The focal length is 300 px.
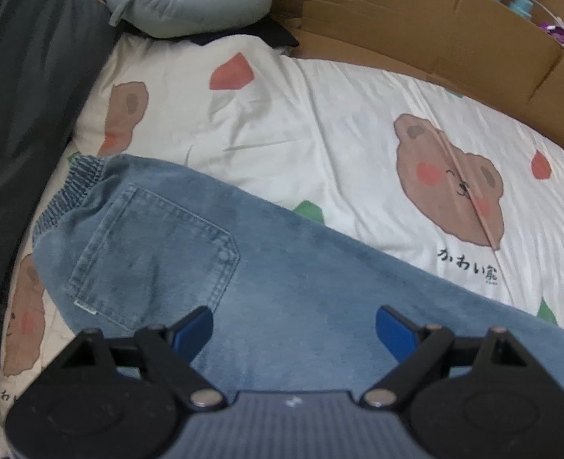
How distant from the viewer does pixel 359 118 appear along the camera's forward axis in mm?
400

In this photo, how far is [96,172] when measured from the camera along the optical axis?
1.019 ft

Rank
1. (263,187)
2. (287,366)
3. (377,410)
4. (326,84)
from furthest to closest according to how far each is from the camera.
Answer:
(326,84) > (263,187) > (287,366) > (377,410)

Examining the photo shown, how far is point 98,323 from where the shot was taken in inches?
10.00

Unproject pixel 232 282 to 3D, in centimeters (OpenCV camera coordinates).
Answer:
(-5.2, 5.6, 30.3)

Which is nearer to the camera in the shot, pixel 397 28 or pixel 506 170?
pixel 506 170

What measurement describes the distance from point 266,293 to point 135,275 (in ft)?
0.465

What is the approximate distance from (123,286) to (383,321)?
0.261m

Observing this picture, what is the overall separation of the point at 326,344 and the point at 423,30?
55.4 cm

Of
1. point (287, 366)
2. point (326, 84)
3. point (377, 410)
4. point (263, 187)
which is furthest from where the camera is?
point (326, 84)

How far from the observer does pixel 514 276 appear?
1.016ft

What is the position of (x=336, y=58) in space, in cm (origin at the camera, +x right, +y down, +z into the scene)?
(9.9, -32.3, 48.3)

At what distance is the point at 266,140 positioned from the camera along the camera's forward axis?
384mm

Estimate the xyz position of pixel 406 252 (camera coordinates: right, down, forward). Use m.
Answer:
(0.148, 0.028, 0.331)

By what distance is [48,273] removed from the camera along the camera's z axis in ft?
0.851

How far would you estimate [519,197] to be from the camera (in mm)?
354

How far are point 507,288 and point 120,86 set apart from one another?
644 millimetres

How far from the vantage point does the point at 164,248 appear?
0.296 m

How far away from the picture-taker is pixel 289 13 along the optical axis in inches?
20.31

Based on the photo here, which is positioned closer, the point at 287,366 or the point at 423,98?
the point at 287,366

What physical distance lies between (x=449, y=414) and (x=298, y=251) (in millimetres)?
271

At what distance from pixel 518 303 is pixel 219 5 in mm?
631
